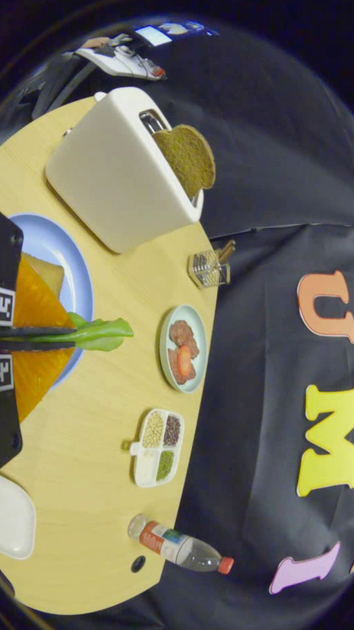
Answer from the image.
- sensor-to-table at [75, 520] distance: 0.172 meters
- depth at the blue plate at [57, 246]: 0.223 meters
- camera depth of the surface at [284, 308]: 0.714 meters
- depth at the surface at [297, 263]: 0.756 meters
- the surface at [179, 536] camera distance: 0.231 meters
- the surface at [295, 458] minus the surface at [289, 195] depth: -0.284 meters
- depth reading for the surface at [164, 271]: 0.490 meters
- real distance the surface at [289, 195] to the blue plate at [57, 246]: 0.998 meters
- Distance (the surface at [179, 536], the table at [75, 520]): 0.209 meters
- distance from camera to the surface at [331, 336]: 0.575 meters
